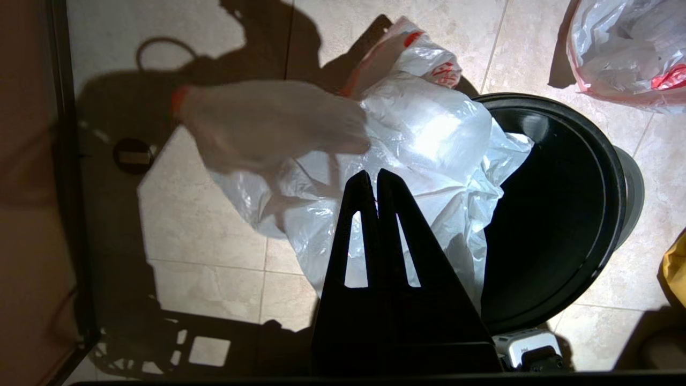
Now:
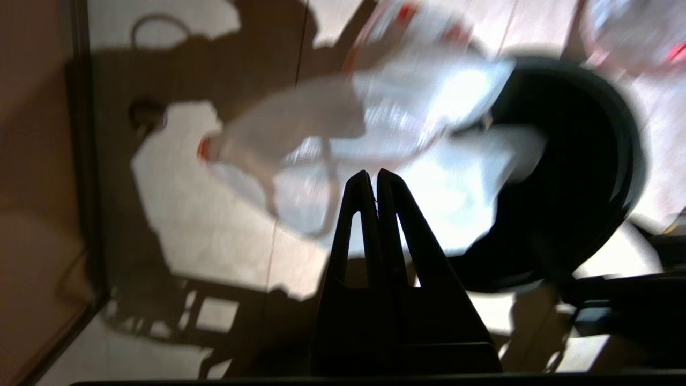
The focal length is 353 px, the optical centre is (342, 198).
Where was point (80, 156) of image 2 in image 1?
[65, 199]
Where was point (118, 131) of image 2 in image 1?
[103, 172]
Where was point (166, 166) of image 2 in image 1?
[153, 205]
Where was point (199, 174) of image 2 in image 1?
[186, 213]
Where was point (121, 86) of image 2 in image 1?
[105, 127]
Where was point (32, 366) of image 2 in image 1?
out of view
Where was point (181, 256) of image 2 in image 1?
[171, 293]
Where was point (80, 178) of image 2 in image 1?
[66, 220]
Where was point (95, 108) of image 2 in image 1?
[80, 150]
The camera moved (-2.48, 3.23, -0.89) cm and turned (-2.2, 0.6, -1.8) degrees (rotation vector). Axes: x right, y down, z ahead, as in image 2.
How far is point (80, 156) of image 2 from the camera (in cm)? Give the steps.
Match in image 1: (65, 199)
Lens distortion: small
With the camera's turn undone = (65, 199) rotated by (2.2, -0.6, 1.8) degrees = (59, 177)
Shift in x = 59 - 80 = -21 px
Pixels from centre = 59 - 342 = -283 px
Depth = (focal length * move right - pixels from centre * move ahead) / shift = (353 * (-2.48) - (-283) * (-0.89)) / (-21) = (-875.44 - 251.87) / (-21) = -1127.31 / (-21) = 53.7 cm
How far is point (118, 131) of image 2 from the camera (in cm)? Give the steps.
Match in image 1: (103, 172)
Lens distortion: small
With the camera's turn undone = (103, 172) rotated by (2.2, -0.6, 1.8) degrees = (98, 150)
Shift in x = 98 - 118 = -20 px
Pixels from centre = 98 - 342 = -244 px
Depth = (focal length * move right - pixels from centre * move ahead) / shift = (353 * (-2.48) - (-244) * (-0.89)) / (-20) = (-875.44 - 217.16) / (-20) = -1092.6 / (-20) = 54.6 cm
